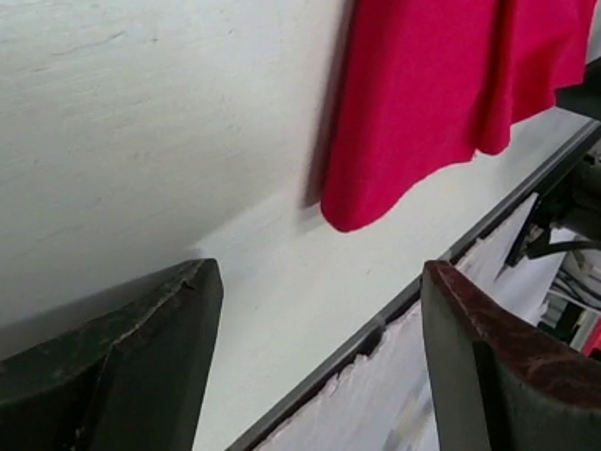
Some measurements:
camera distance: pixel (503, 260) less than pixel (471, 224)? No
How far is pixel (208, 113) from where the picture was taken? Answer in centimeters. 13
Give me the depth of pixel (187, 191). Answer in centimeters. 13
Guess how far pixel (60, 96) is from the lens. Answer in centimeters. 10
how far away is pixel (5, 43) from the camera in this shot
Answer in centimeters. 9
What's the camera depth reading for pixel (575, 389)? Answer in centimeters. 7
